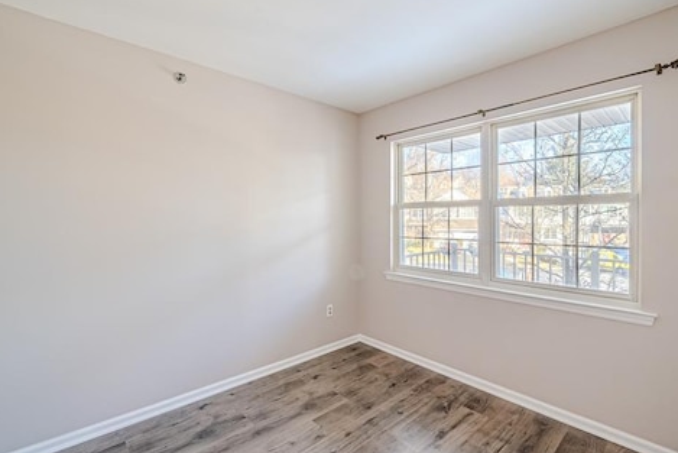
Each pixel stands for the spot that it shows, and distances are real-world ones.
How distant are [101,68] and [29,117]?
1.68ft

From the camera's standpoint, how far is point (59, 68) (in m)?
1.95

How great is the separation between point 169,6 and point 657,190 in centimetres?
294

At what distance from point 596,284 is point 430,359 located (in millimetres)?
1473

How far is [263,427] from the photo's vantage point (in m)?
2.20

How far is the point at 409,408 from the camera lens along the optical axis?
7.90 ft

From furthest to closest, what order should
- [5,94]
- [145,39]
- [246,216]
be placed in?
1. [246,216]
2. [145,39]
3. [5,94]

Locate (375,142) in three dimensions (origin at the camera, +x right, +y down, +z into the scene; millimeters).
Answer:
(392, -911, 3552)

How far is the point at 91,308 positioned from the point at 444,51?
2.91 meters

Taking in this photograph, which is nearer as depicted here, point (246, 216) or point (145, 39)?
point (145, 39)

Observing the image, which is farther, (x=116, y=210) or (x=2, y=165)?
(x=116, y=210)

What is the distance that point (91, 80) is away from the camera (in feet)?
6.72

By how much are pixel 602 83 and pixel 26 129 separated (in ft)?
11.3

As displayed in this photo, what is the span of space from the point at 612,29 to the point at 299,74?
2.12 metres

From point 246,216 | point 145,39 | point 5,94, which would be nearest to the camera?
point 5,94

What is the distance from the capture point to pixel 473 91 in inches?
107

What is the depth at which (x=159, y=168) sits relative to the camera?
233 centimetres

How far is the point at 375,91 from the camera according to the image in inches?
121

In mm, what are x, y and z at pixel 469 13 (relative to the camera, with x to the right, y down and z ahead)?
(753, -1232, 1887)

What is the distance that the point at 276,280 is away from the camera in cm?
302

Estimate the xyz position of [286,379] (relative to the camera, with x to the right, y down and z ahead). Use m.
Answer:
(-0.44, 1.29, 2.84)

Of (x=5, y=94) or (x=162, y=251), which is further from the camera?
(x=162, y=251)

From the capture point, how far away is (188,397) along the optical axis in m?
2.49
